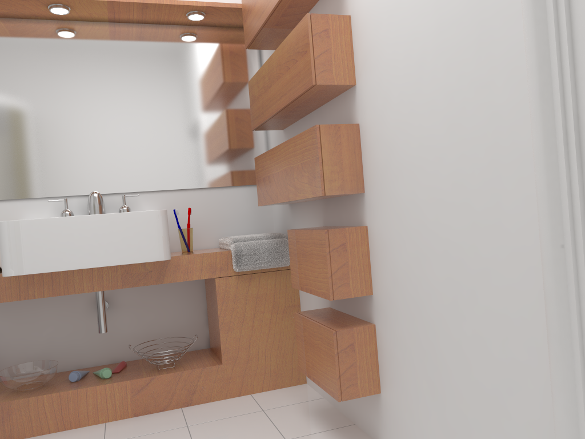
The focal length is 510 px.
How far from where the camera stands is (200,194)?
9.07 ft

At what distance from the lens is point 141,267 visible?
7.60 ft

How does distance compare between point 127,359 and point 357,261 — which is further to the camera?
point 127,359

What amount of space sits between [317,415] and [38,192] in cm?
171

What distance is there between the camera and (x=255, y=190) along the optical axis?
2864mm

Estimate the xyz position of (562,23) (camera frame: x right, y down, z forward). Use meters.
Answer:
(0.49, -0.36, 0.93)

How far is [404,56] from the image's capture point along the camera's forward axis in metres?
1.48

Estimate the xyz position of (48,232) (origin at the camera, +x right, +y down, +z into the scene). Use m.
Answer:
(-0.98, 0.05, 2.03)

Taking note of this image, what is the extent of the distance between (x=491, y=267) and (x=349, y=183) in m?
0.67

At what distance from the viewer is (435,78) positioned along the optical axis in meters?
1.35

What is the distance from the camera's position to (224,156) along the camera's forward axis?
280 centimetres

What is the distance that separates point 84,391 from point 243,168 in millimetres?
1364

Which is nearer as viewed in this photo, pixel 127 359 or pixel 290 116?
pixel 290 116

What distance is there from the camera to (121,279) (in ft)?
7.51

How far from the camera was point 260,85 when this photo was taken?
2.34 m

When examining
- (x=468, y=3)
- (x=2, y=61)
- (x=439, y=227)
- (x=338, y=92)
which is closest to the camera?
(x=468, y=3)

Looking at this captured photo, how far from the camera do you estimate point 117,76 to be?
8.64 feet

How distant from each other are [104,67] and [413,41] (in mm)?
1787

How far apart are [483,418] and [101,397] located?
1.68 meters

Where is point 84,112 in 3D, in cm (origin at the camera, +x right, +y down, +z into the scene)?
(-106, -55, 258)

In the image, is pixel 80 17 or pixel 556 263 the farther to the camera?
pixel 80 17

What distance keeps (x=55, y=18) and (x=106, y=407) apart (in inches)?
74.4

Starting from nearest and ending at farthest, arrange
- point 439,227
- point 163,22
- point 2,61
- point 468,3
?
point 468,3
point 439,227
point 2,61
point 163,22
